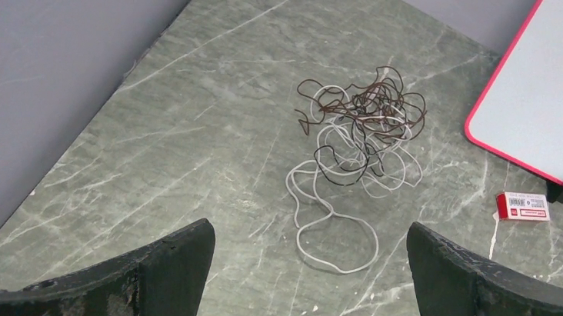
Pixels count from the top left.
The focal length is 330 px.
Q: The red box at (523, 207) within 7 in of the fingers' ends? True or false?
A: false
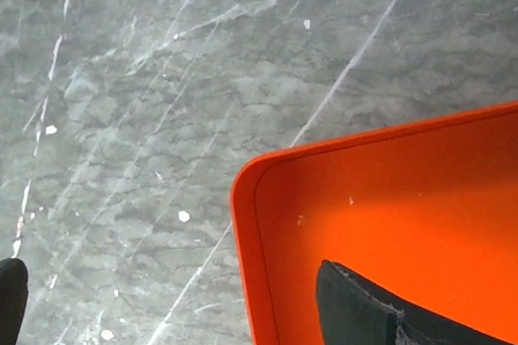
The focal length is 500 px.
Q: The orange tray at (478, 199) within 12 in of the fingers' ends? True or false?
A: true
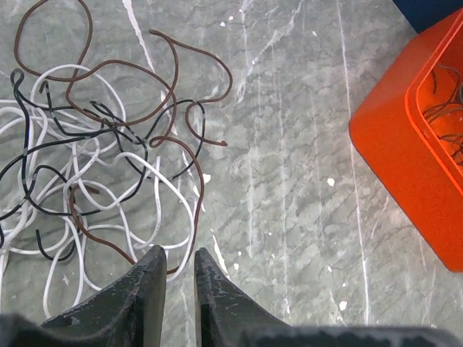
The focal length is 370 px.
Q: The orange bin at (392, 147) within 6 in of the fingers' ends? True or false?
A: false
